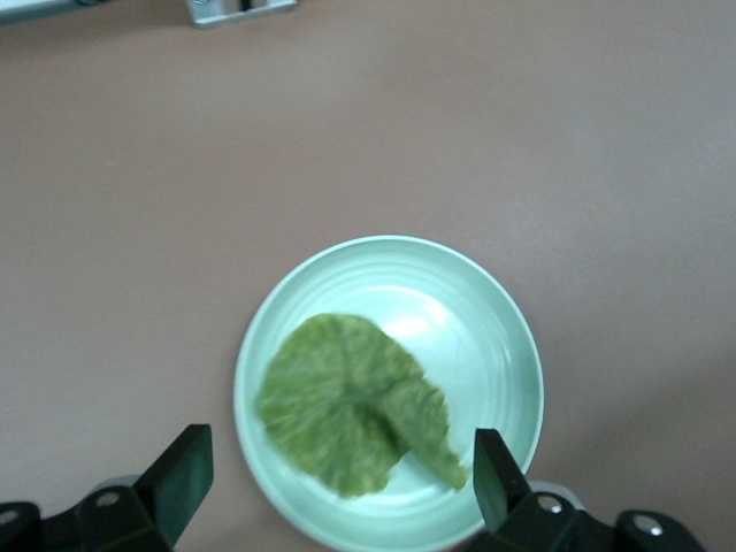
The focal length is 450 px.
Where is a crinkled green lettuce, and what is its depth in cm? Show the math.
Location: (346, 401)
Edges: (311, 475), (420, 366)
Span in the image = sqrt((420 - 311)^2 + (475 - 366)^2) = 154 px
True span: about 9.7 cm
Depth = focal length * true span / span in the image = 450 * 9.7 / 154 = 28.3 cm
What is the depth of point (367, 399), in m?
0.29
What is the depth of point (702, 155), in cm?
39.3
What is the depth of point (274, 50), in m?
0.35
